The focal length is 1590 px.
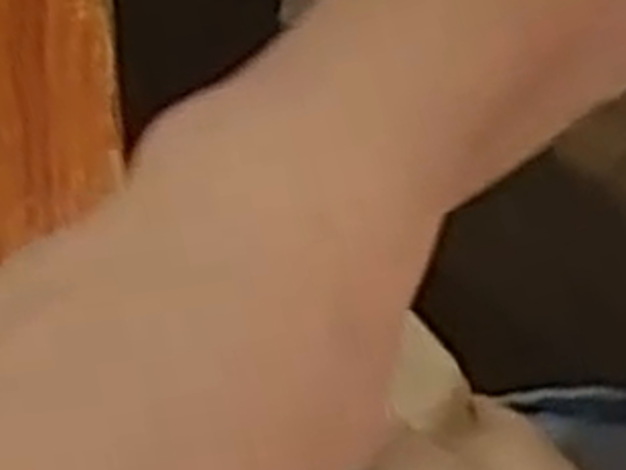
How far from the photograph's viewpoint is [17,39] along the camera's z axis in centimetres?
37.9

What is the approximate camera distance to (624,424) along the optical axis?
46.3 centimetres

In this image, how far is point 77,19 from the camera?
385 mm

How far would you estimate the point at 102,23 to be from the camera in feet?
1.263

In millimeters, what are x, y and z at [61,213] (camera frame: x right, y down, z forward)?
(-55, -5, 343)

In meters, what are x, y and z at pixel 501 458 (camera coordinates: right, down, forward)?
(0.041, 0.048, 0.349)

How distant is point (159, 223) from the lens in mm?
232

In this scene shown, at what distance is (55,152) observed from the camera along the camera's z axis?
352 mm

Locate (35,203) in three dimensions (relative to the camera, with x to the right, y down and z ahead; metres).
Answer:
(-0.060, -0.007, 0.342)

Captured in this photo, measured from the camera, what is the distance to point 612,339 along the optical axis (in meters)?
0.600

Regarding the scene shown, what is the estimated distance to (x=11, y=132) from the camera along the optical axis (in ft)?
1.166

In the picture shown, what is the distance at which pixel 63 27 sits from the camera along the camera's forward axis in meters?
0.383
